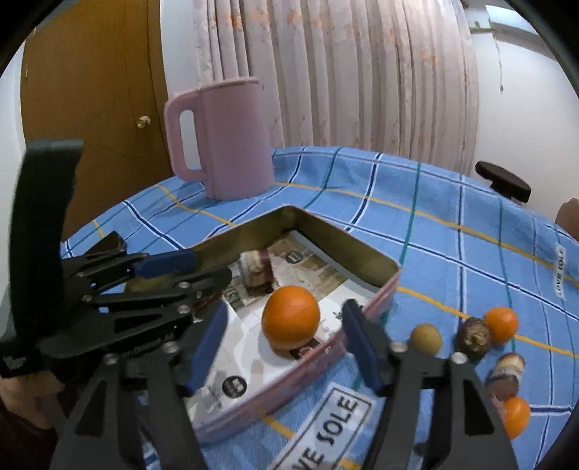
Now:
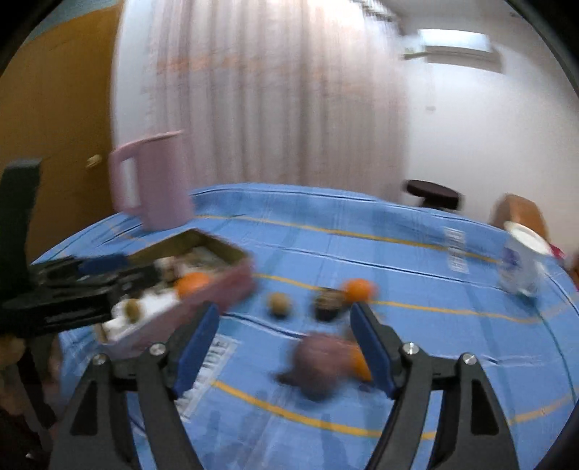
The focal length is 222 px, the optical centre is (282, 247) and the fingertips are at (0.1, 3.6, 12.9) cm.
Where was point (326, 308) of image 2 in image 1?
[477, 349]
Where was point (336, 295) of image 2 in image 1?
[482, 329]
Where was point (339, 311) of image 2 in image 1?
[486, 353]
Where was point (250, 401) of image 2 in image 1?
out of view
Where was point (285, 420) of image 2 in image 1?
out of view
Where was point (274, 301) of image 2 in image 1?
[423, 336]
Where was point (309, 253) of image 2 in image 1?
[429, 251]
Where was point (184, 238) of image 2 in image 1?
[275, 220]
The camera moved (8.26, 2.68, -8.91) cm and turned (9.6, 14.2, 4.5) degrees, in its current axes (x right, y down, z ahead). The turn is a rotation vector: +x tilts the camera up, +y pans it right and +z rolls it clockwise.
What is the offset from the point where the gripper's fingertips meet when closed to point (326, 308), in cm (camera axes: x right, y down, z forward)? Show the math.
In image 1: (477, 349)
Lens distortion: too large to triangulate
Depth by eye ≈ 21.8 cm
Right of the camera ≈ 4.5 cm
Down from the camera ≈ 6.2 cm
From the fingertips = (right, down, depth) − fingertips = (4.5, 6.2, 21.8) − (0.1, 3.6, 12.9) = (4.4, 2.6, 8.9) cm
Would the fingertips close on that exact spot? no
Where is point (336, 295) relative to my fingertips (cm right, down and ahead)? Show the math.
In image 1: (482, 329)
Lens distortion: too large to triangulate
Depth by eye ≈ 22.9 cm
Right of the camera ≈ 5.7 cm
Down from the camera ≈ 5.1 cm
From the fingertips = (right, down, depth) − fingertips = (5.7, 5.1, 22.9) − (0.1, 3.6, 12.9) = (5.6, 1.5, 10.0) cm
Would the fingertips close on that exact spot? no
